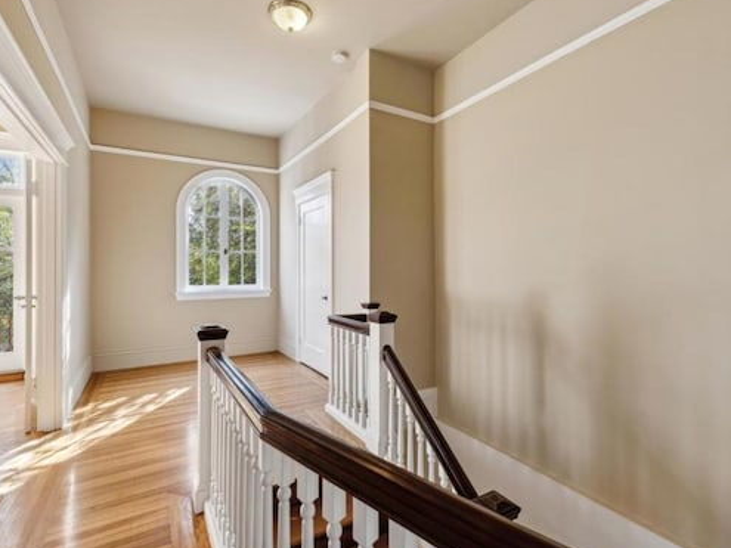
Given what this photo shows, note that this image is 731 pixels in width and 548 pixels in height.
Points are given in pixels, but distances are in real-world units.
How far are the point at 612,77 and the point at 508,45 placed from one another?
35.4 inches

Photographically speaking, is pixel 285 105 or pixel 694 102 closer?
pixel 694 102

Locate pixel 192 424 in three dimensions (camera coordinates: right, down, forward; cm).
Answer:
(-132, 114, 300)

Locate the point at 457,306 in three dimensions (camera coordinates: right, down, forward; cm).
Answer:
(78, 27, 334)

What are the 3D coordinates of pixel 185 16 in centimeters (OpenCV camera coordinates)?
(-129, -184, 278)

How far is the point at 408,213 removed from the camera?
3.45 meters

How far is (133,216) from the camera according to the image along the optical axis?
450cm

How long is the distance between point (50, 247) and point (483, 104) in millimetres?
3414

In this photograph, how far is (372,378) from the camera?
2.56 metres

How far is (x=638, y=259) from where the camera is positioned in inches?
85.5

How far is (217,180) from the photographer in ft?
16.5

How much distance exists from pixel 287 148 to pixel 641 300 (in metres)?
4.26

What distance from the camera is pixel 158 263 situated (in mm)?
4655

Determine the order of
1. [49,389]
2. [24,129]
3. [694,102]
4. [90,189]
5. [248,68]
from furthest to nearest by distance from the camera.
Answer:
1. [90,189]
2. [248,68]
3. [49,389]
4. [24,129]
5. [694,102]

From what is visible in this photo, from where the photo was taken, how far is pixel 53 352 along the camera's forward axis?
2.81 m

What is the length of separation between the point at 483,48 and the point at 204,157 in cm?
349

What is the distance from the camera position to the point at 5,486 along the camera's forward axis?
85.7 inches

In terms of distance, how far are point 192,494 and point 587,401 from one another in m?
2.35

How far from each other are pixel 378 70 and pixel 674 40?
2042 millimetres

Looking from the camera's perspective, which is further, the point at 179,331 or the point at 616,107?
the point at 179,331

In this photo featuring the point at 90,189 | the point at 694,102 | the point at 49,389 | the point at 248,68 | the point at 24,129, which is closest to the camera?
the point at 694,102

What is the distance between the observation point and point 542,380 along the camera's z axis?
265 cm

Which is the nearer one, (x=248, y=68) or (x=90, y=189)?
(x=248, y=68)
